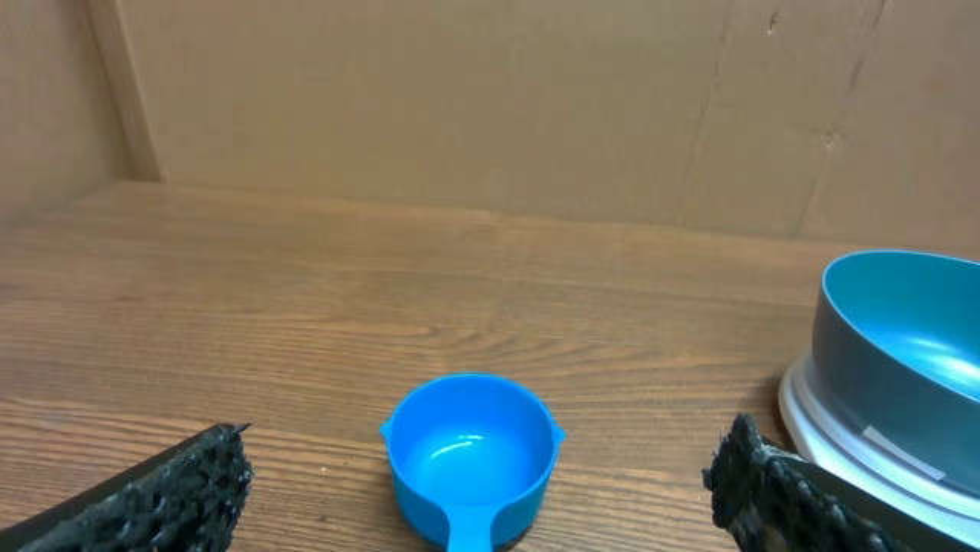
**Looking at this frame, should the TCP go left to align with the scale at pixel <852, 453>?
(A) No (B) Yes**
(A) No

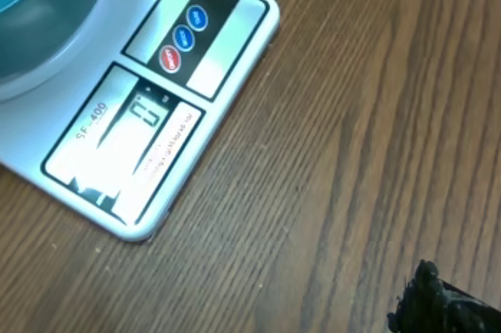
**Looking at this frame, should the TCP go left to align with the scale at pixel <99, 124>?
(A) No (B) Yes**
(B) Yes

